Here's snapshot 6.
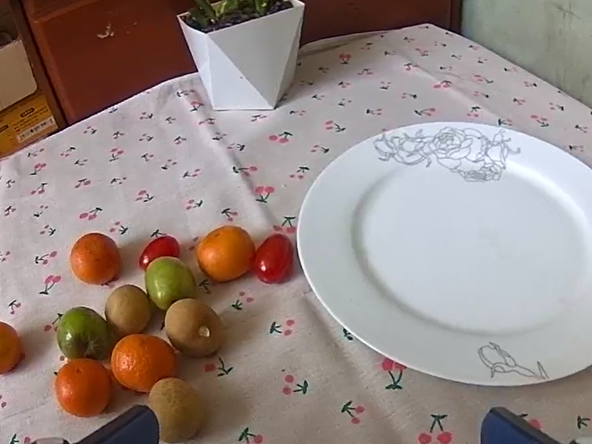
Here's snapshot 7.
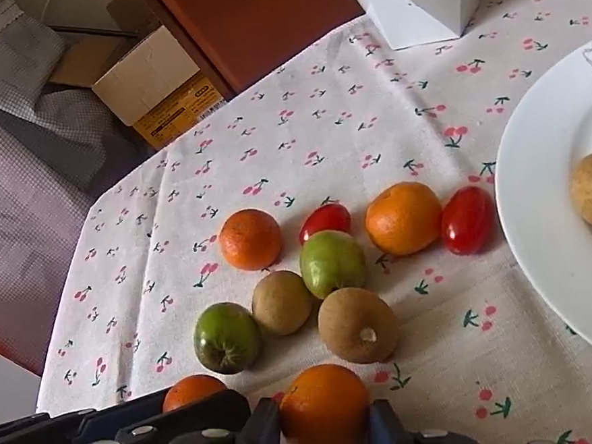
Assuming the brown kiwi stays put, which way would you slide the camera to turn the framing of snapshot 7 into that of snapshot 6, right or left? right
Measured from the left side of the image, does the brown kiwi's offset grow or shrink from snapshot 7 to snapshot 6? shrink
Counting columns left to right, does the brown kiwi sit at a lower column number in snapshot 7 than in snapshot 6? no
